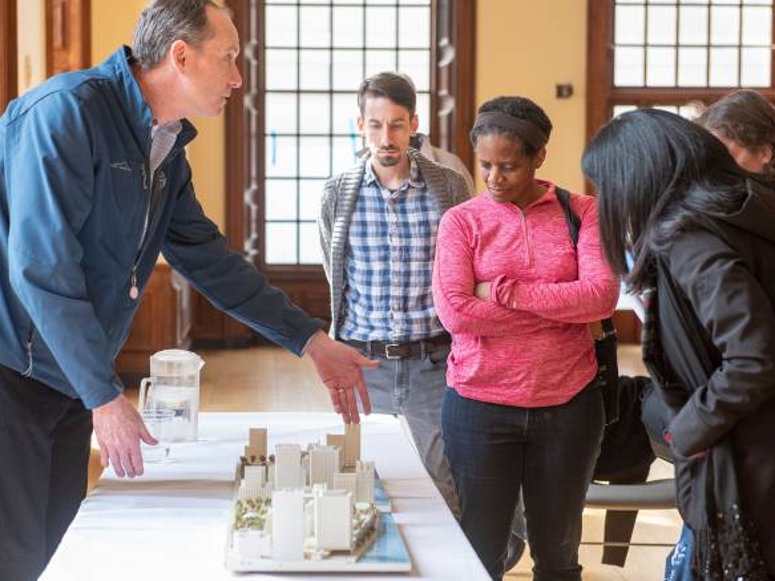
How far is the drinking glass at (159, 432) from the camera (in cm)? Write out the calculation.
Edge pixels: (157, 409), (160, 462)
Physical size ≈ 11.5 cm
Size in pixels = sqrt((160 - 157)^2 + (462 - 409)^2) = 53 px
Focal length ≈ 1310 px
Distance from the camera = focal length * physical size / size in pixels = 1310 * 11.5 / 53 = 284.2 cm
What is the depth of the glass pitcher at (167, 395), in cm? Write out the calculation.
Edge pixels: (174, 348), (165, 443)
Physical size ≈ 21.1 cm
Size in pixels = sqrt((174 - 165)^2 + (443 - 348)^2) = 95 px
Distance from the camera = focal length * physical size / size in pixels = 1310 * 21.1 / 95 = 291.0 cm
